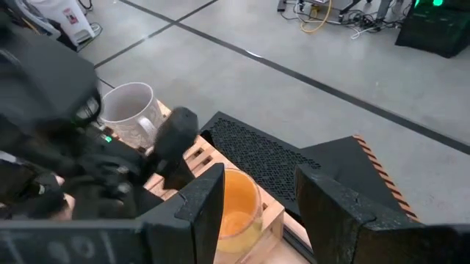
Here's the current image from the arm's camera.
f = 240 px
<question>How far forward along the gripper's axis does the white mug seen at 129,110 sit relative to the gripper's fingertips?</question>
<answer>around 337 millimeters</answer>
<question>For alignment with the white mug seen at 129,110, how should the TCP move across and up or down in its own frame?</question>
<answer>left by 212 millimeters, down by 61 millimeters</answer>
